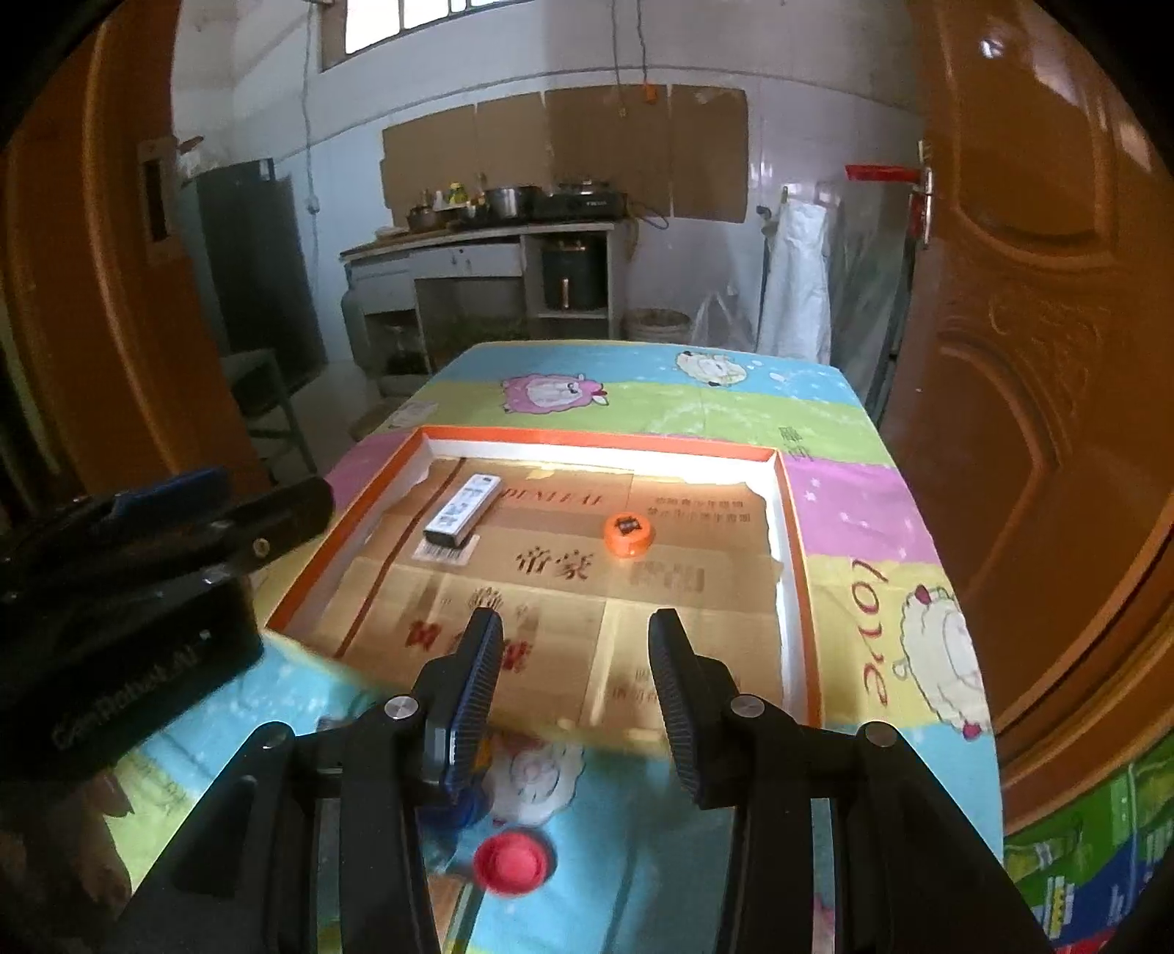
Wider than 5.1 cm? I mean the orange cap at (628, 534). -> no
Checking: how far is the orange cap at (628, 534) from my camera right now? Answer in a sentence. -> Measured from the camera, the orange cap at (628, 534) is 27.8 cm away.
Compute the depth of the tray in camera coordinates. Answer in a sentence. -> The distance between the camera and the tray comes out to 23.5 cm.
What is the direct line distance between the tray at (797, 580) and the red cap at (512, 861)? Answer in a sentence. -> Measured point to point, the tray and the red cap at (512, 861) are 20.6 cm apart.
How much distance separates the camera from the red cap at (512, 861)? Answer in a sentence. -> The z-distance from the camera to the red cap at (512, 861) is 14.6 cm.
